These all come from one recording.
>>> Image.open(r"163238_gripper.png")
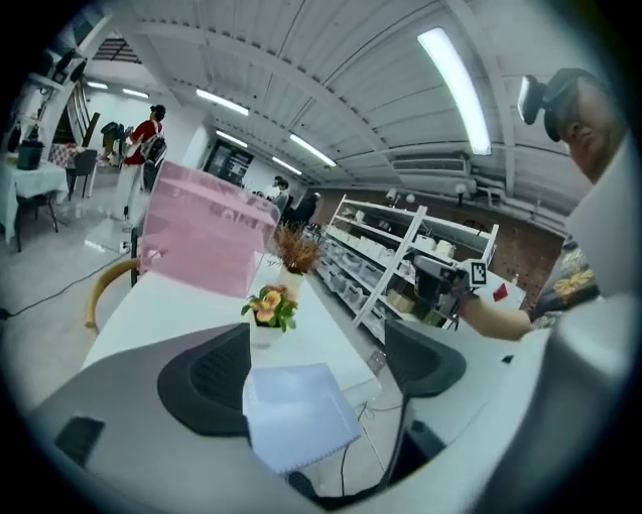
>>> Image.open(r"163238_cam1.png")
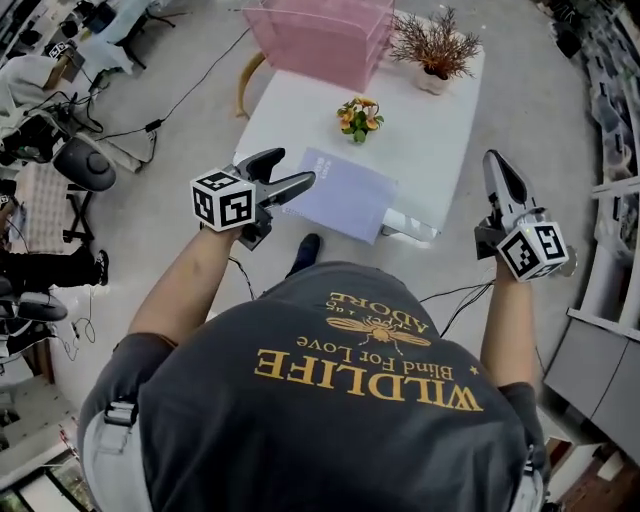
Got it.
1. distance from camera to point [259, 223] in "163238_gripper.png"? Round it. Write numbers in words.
Thirty-eight centimetres.
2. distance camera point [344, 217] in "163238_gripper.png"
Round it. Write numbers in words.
Three hundred twenty-two centimetres.
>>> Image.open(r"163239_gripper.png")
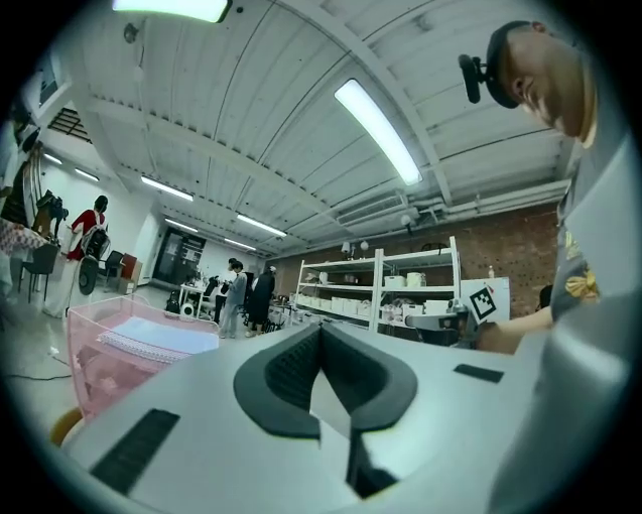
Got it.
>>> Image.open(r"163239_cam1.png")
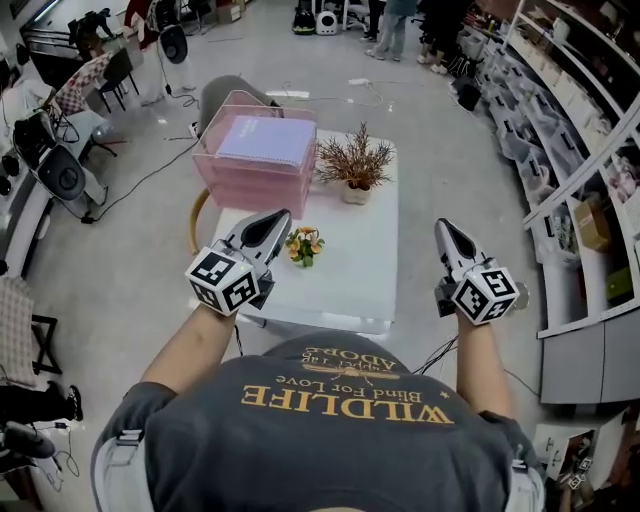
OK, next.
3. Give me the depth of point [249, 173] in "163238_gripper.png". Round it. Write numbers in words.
Four hundred sixty-two centimetres.
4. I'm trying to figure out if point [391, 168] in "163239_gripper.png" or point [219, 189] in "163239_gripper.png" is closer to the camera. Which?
Point [391, 168] in "163239_gripper.png".
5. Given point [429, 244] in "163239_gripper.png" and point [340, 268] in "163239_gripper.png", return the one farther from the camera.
Point [340, 268] in "163239_gripper.png".
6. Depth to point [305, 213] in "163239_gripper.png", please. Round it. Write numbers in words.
Three hundred twenty centimetres.
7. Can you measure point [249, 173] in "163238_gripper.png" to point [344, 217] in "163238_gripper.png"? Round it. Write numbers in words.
Three hundred eighty-nine centimetres.
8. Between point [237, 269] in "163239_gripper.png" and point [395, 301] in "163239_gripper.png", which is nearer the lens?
Point [395, 301] in "163239_gripper.png".
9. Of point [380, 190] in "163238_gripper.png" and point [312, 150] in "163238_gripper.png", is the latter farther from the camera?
No.
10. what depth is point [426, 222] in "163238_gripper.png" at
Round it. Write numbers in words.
One hundred eighty-six centimetres.
